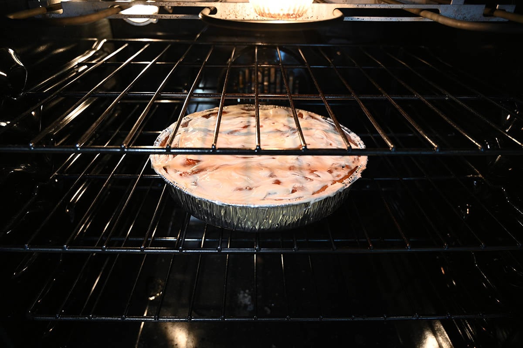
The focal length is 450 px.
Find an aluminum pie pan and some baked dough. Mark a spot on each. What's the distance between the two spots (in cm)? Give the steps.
Aluminum pie pan: at (258, 212), depth ≈ 45.2 cm
Baked dough: at (258, 168), depth ≈ 49.7 cm
Gap in the image plane ≈ 4.5 cm
Depth gap = 49.7 − 45.2 = 4.5 cm
Distance = √(gap in the image plane² + depth gap²) = √(4.5² + 4.5²) = 6.4 cm
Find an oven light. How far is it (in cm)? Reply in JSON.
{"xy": [141, 11], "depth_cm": 60.2}
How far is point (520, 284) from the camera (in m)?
0.48
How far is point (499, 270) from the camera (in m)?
0.51
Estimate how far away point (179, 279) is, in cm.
62.4
